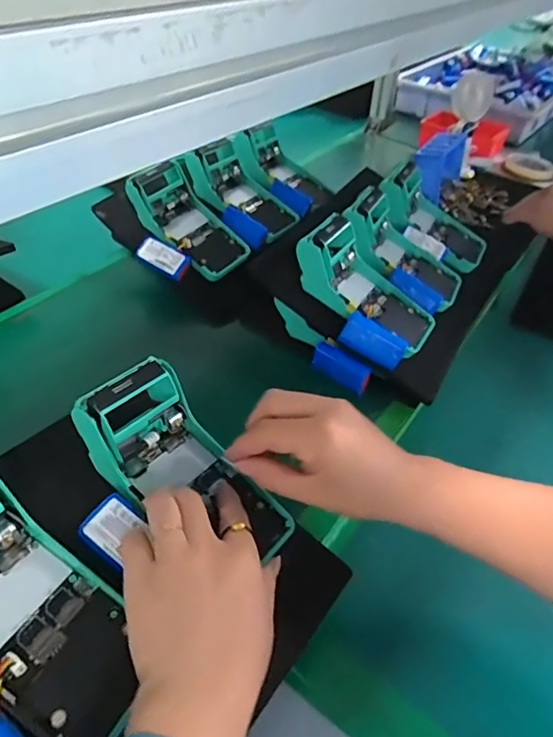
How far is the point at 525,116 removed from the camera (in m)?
1.179

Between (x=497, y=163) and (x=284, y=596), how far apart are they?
1036 millimetres

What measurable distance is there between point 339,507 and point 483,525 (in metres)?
0.092

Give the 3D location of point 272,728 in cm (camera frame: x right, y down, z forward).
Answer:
(-0.3, 24.4, 34.6)

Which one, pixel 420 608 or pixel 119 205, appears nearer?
pixel 420 608

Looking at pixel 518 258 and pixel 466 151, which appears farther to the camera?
pixel 466 151

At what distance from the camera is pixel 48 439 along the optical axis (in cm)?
37.3

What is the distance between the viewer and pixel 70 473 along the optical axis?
37.3 cm

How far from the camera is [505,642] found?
1.223 ft

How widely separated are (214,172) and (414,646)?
2.025 feet

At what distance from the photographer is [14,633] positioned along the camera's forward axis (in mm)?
296

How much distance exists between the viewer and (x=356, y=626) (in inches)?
15.23

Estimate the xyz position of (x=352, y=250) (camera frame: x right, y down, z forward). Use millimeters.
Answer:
(88, -136, 582)

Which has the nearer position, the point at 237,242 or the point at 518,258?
the point at 237,242

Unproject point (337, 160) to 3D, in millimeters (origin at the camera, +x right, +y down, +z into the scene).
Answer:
(154, -529, 1274)

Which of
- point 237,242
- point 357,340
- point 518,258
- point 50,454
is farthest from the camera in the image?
point 518,258

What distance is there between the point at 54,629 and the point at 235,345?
1.566ft

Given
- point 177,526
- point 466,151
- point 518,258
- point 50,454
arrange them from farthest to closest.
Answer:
point 466,151 → point 518,258 → point 50,454 → point 177,526

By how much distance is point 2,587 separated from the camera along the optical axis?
1.011 ft

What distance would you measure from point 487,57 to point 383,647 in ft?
5.405

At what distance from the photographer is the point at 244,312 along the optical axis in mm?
638

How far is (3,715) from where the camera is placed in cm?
26.3

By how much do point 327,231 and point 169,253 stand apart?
0.225 meters
